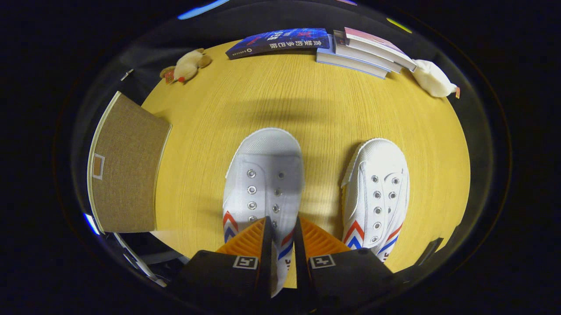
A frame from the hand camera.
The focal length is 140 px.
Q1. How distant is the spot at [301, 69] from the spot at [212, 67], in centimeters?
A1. About 27.6cm

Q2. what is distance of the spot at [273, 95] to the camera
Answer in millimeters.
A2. About 222mm

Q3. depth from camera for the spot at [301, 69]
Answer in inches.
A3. About 9.2in

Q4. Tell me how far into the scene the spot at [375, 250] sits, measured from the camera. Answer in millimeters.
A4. About 103mm

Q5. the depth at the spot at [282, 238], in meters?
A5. About 0.116m

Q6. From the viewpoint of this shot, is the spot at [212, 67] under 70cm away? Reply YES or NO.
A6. YES

